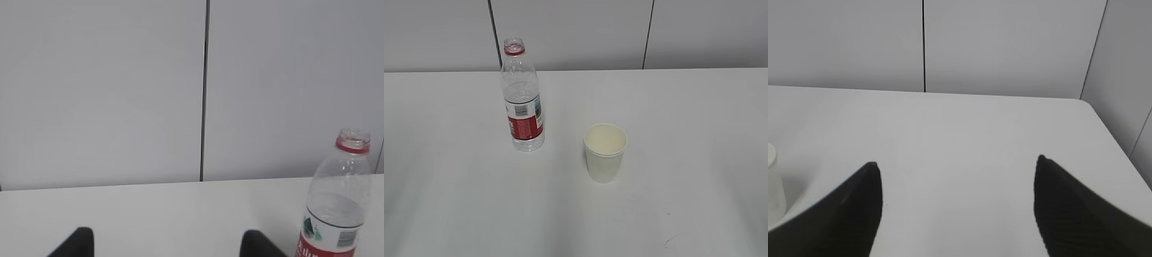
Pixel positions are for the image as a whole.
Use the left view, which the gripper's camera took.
Where's the bottle located at 335,223 relative to the claw, left or right?
right
Is the gripper going to be short of the bottle located at 335,223 even after moving 15 cm in the direction it points?
yes
